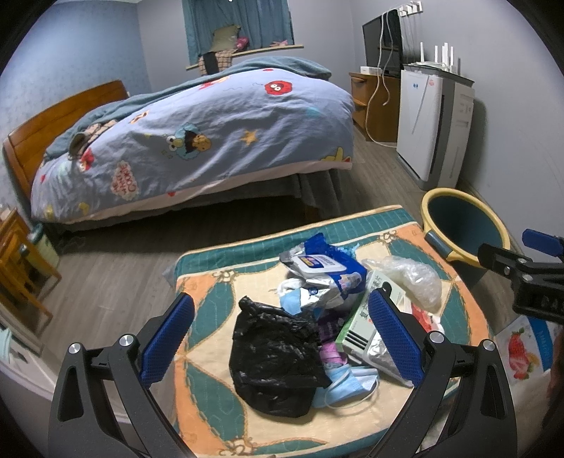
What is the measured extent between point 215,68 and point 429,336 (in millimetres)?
3222

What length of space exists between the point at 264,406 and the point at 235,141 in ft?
1.950

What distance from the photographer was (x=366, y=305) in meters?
0.270

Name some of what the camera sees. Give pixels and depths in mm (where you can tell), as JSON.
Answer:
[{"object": "white air purifier", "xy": [429, 123], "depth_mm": 700}, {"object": "patterned cushion", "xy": [211, 292], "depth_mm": 363}, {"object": "clear plastic bag", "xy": [412, 278]}, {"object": "cartoon quilt", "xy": [211, 130], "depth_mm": 557}, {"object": "blue wet-wipe pack", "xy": [324, 267], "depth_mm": 281}, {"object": "wooden cabinet", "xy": [377, 102], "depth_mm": 1154}]

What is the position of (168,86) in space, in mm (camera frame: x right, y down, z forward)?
(-1716, -2201, 2384)

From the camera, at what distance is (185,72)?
2.255 meters

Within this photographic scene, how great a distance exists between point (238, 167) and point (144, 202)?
1.337 feet

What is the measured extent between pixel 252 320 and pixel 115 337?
66.4cm

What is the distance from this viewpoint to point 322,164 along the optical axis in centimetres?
52.6

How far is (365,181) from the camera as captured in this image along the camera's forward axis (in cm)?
98.9

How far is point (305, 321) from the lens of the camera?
216 millimetres

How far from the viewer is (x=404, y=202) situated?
0.850 metres

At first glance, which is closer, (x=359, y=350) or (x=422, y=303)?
(x=359, y=350)

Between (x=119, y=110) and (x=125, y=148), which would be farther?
(x=119, y=110)

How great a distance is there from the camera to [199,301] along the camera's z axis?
1.149 feet

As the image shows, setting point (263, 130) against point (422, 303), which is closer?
point (422, 303)

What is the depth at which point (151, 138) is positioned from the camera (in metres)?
0.578

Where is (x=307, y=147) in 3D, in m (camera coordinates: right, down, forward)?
(0.062, -0.213, 0.511)
